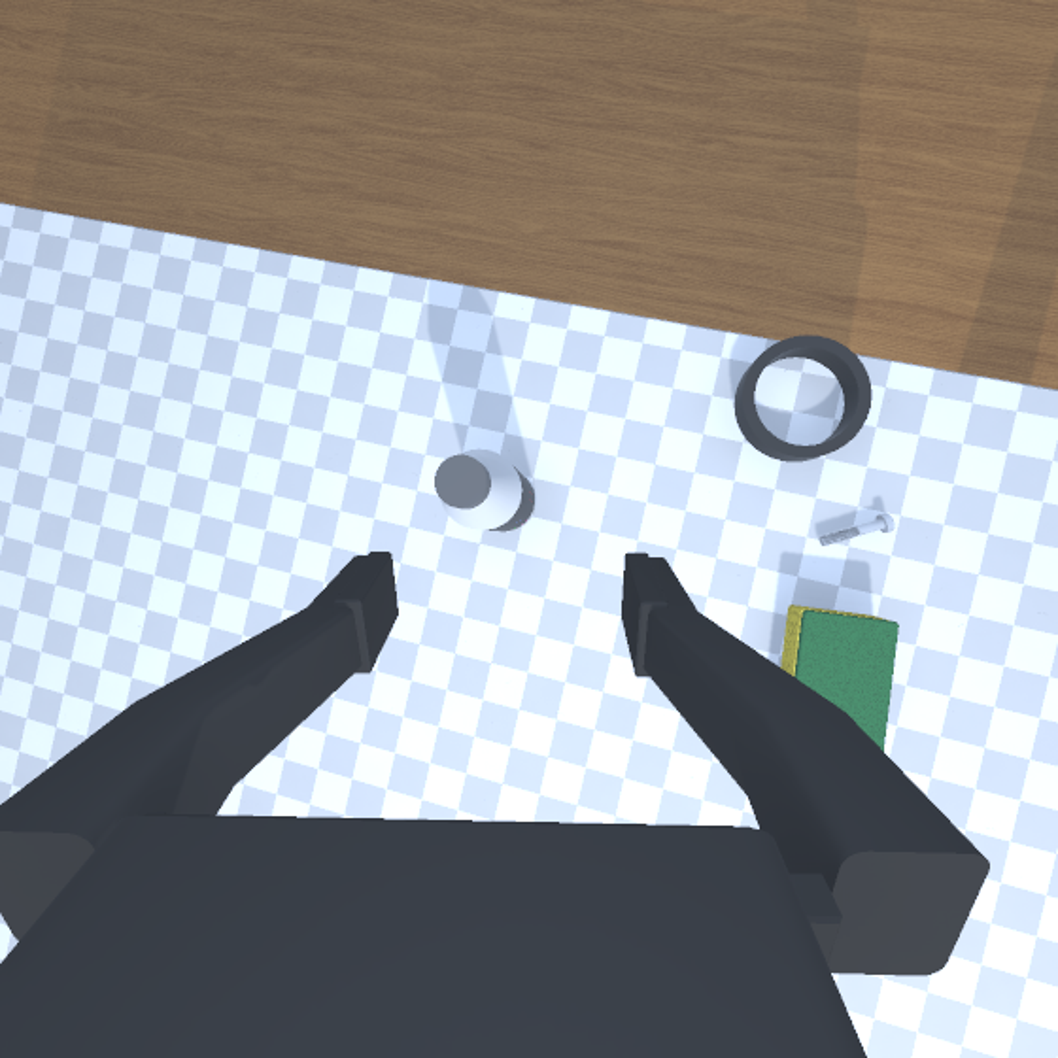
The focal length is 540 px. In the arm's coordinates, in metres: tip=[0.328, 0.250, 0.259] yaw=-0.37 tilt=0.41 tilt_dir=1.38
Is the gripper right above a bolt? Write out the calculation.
Bolt: pixel (860, 529)
Where the gripper would land: (563, 553)
Offset right in the image ≈ 0.231 m
Offset up in the image ≈ 0.020 m
Image right, in the arm's axes = (cos(yaw), sin(yaw)) = (cos(-0.37), sin(-0.37)) = (0.932, -0.362)
Image up, in the arm's axes = (-sin(yaw), cos(yaw)) = (0.362, 0.932)
Move = offset right · image right + offset up · image up = 0.231 · (0.932, -0.362) + 0.020 · (0.362, 0.932) = (0.223, -0.065) m
Goal = tip + move = (0.328, 0.250) + (0.223, -0.065) = (0.551, 0.185) m
Distance to move = √(0.223² + (-0.065)²) = 0.232 m
Lined up (within 0.02 m)? 0.232 ≥ 0.02, so no
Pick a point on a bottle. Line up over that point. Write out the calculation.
Bottle: pixel (475, 484)
Where the gripper would land: (563, 553)
Offset right in the image ≈ -0.041 m
Offset up in the image ≈ 0.043 m
Image right, in the arm's axes = (cos(yaw), sin(yaw)) = (cos(-0.37), sin(-0.37)) = (0.932, -0.362)
Image up, in the arm's axes = (-sin(yaw), cos(yaw)) = (0.362, 0.932)
Move = offset right · image right + offset up · image up = -0.041 · (0.932, -0.362) + 0.043 · (0.362, 0.932) = (-0.023, 0.055) m
Goal = tip + move = (0.328, 0.250) + (-0.023, 0.055) = (0.305, 0.305) m
Distance to move = √((-0.023)² + 0.055²) = 0.060 m
Lined up already (within 0.02 m)? 0.060 ≥ 0.02, so no
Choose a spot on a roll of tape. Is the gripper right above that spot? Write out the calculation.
Roll of tape: pixel (839, 369)
Where the gripper would land: (563, 553)
Offset right in the image ≈ 0.217 m
Offset up in the image ≈ 0.146 m
Image right, in the arm's axes = (cos(yaw), sin(yaw)) = (cos(-0.37), sin(-0.37)) = (0.932, -0.362)
Image up, in the arm's axes = (-sin(yaw), cos(yaw)) = (0.362, 0.932)
Move = offset right · image right + offset up · image up = 0.217 · (0.932, -0.362) + 0.146 · (0.362, 0.932) = (0.255, 0.058) m
Goal = tip + move = (0.328, 0.250) + (0.255, 0.058) = (0.583, 0.308) m
Distance to move = √(0.255² + 0.058²) = 0.262 m
Lined up (within 0.02 m)? 0.262 ≥ 0.02, so no
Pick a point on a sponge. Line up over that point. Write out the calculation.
Sponge: pixel (845, 662)
Where the gripper would land: (563, 553)
Offset right in the image ≈ 0.208 m
Offset up in the image ≈ -0.077 m
Image right, in the arm's axes = (cos(yaw), sin(yaw)) = (cos(-0.37), sin(-0.37)) = (0.932, -0.362)
Image up, in the arm's axes = (-sin(yaw), cos(yaw)) = (0.362, 0.932)
Move = offset right · image right + offset up · image up = 0.208 · (0.932, -0.362) + (-0.077) · (0.362, 0.932) = (0.166, -0.147) m
Goal = tip + move = (0.328, 0.250) + (0.166, -0.147) = (0.494, 0.103) m
Distance to move = √(0.166² + (-0.147)²) = 0.222 m
Lined up already (within 0.02 m)? 0.222 ≥ 0.02, so no
